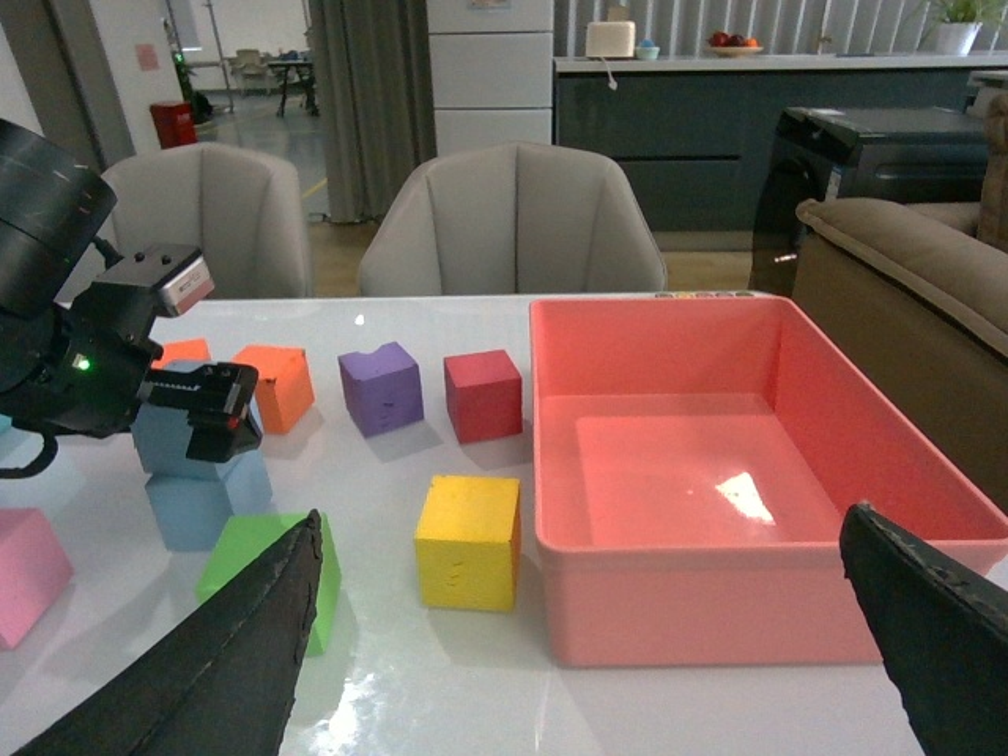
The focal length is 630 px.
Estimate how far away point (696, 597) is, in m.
0.330
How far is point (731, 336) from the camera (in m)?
0.603
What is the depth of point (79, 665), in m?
0.380
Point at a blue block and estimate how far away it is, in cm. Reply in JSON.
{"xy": [194, 507], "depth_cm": 43.6}
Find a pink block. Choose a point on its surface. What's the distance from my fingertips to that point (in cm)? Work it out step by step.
Where the fingertips would meet: pixel (554, 526), depth ≈ 10.0 cm
Pink block: pixel (37, 570), depth ≈ 40.4 cm
Ahead = object depth - fingertip depth = 40.4 - 10.0 = 30.4 cm
Right of the fingertips ≈ -31.3 cm
Down from the fingertips ≈ 9.8 cm
Straight-line distance = √(ahead² + right² + down²) = √(30.4² + (-31.3)² + 9.8²) = 44.7 cm
